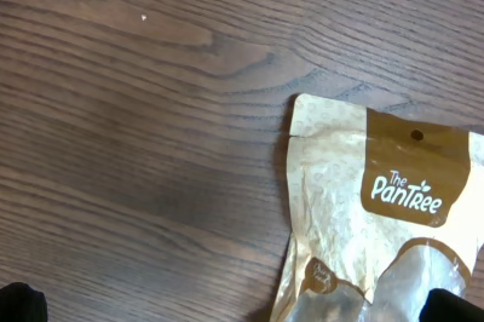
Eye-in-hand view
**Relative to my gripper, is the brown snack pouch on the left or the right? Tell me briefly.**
Right.

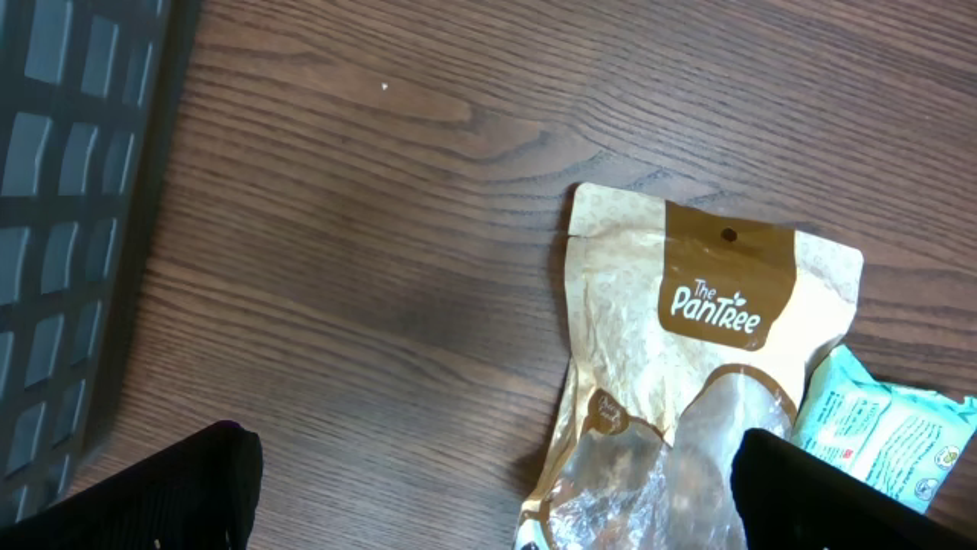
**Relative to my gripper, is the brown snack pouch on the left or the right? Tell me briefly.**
Right.

